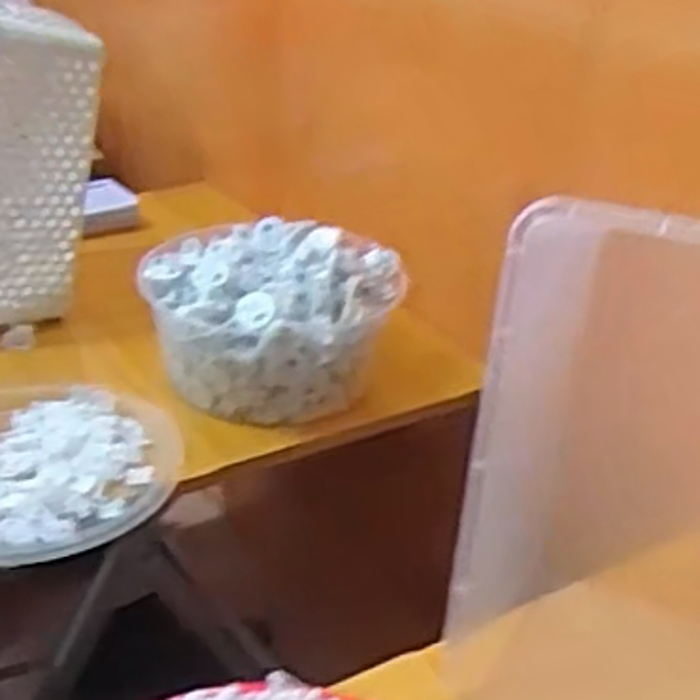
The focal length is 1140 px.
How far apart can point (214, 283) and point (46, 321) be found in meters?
0.202

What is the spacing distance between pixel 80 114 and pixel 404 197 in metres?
0.661

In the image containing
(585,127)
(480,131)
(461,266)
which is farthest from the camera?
(461,266)

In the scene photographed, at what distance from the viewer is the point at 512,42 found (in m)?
1.184

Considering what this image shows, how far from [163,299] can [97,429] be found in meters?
0.120

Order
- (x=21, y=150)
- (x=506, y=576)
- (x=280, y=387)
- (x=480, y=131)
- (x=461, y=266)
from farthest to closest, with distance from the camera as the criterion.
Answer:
(x=461, y=266)
(x=480, y=131)
(x=21, y=150)
(x=280, y=387)
(x=506, y=576)

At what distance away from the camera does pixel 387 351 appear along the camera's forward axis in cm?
101.6

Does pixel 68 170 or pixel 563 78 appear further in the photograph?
pixel 563 78

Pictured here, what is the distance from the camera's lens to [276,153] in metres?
1.678

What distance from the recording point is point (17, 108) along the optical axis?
40.17 inches

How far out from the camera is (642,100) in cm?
109.1

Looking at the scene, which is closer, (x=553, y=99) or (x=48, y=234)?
(x=48, y=234)

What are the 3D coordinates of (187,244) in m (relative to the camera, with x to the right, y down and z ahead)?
(-0.144, -0.094, 0.996)

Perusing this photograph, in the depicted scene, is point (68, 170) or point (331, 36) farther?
point (331, 36)

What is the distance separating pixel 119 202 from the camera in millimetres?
1273

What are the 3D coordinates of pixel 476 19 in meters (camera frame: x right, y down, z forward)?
(0.133, -0.347, 1.195)

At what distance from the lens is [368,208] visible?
5.378 ft

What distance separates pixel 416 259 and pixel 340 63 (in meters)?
0.309

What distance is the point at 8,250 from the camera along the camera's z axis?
3.239ft

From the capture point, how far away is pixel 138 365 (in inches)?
39.05

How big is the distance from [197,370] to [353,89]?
0.691 m

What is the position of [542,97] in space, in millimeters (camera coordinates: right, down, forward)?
(205, -270, 1221)

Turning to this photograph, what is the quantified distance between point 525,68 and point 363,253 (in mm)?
359
